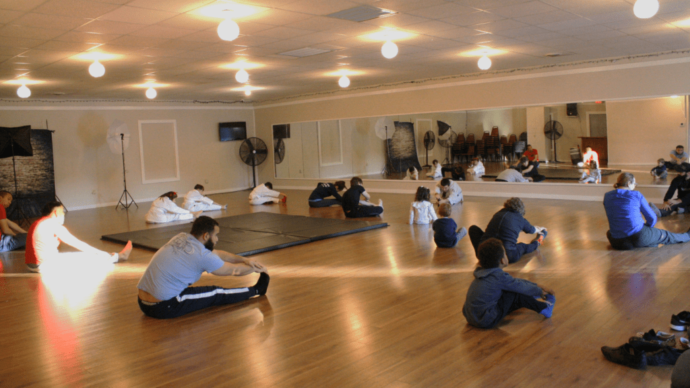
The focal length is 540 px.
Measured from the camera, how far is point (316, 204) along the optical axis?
11.0 meters

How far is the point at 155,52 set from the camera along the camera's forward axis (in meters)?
7.48

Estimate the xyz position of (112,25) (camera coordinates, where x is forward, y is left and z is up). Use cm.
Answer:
(568, 246, 177)

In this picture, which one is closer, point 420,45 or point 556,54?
point 420,45

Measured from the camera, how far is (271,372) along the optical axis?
3.18 m

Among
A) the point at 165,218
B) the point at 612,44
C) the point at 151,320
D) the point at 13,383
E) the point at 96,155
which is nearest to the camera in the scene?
the point at 13,383

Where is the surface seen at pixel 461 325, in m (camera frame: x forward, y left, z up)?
(3.83, -0.83, -0.94)

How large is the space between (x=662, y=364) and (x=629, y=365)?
179 mm

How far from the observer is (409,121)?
521 inches

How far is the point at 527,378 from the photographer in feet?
9.62

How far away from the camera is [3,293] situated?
5379 millimetres

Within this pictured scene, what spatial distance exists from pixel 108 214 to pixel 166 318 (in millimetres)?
8515

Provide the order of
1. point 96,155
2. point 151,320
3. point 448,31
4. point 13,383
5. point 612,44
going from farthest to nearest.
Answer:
point 96,155 > point 612,44 > point 448,31 > point 151,320 > point 13,383

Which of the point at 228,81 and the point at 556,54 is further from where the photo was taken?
the point at 228,81

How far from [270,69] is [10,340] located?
665 centimetres

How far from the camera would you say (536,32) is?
7098 mm

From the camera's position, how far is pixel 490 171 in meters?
12.6

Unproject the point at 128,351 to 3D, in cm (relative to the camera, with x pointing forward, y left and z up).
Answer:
(364, 146, -106)

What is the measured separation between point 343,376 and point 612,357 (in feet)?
5.08

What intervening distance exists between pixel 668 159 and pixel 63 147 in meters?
13.3

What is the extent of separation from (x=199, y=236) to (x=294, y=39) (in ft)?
11.8

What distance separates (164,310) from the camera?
4234 millimetres

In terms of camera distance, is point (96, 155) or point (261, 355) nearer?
point (261, 355)
